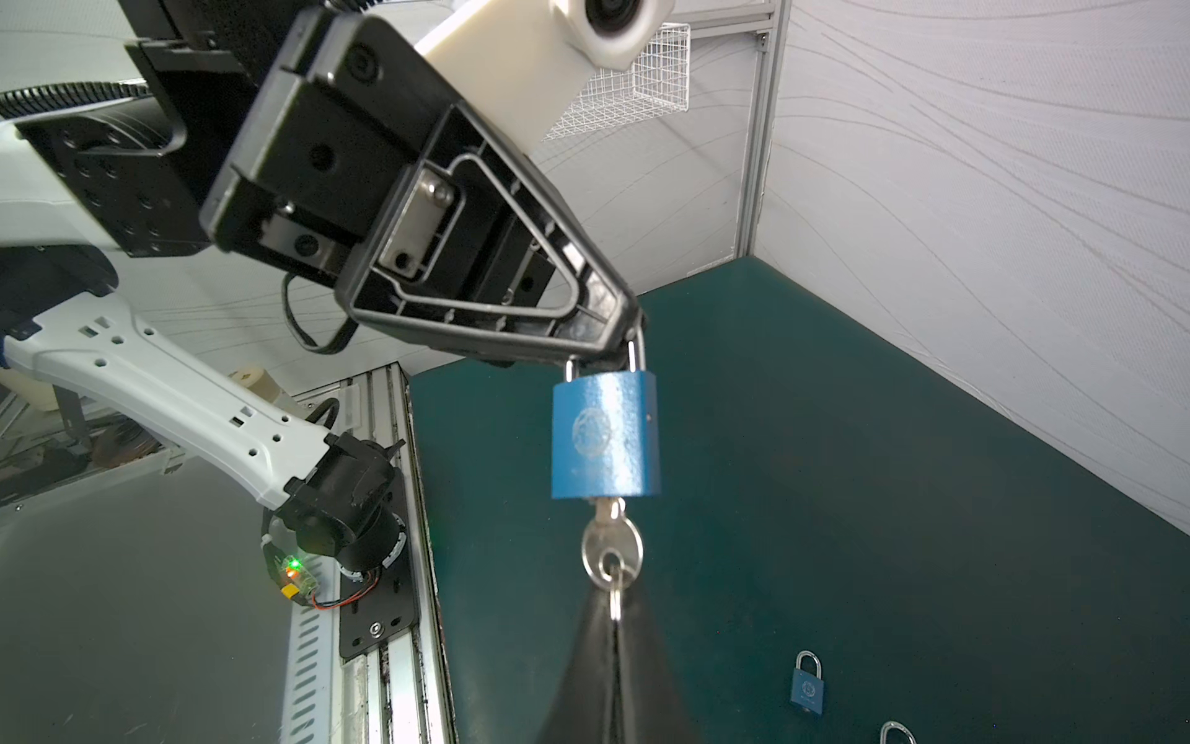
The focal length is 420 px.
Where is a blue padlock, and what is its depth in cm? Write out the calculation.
Location: (605, 407)
Opposite edges: (552, 435), (657, 433)
Size in pixels = sqrt((657 - 552)^2 + (435 - 433)^2) = 105 px
True size ≈ 2.3 cm
Depth = focal length * true size / size in pixels = 420 * 2.3 / 105 = 9.2 cm
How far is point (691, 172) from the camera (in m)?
0.77
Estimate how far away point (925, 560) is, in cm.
43.1
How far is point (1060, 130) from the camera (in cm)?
43.5
